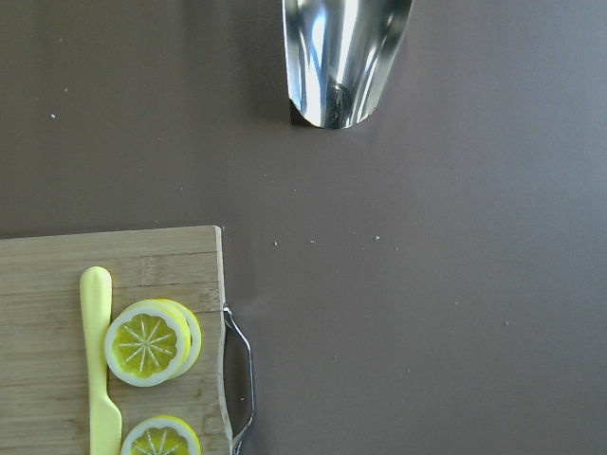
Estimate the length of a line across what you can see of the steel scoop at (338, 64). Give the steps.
Physical span ≈ 8.3 cm
Opposite edges: (285, 64), (393, 64)
Span in pixels = 393 − 285 = 108 px
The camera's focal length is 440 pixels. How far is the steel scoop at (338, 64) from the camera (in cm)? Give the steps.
Depth = focal length × physical span / span in pixels = 440 × 8.3 / 108 = 33.8 cm
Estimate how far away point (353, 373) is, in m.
0.344
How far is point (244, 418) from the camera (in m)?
0.339
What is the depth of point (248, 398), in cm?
34.0
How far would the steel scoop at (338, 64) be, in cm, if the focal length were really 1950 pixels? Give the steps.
Depth = focal length × physical span / span in pixels = 1950 × 8.3 / 108 = 149.9 cm
